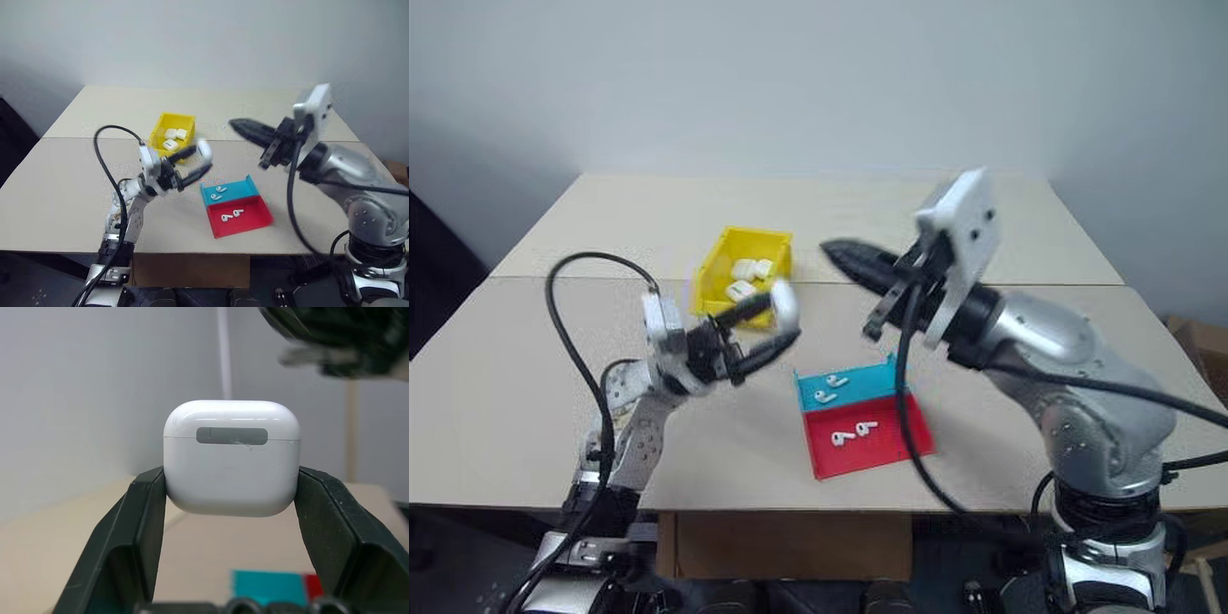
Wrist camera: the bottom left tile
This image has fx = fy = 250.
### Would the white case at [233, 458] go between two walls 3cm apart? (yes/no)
no

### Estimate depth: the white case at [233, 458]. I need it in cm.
8.7

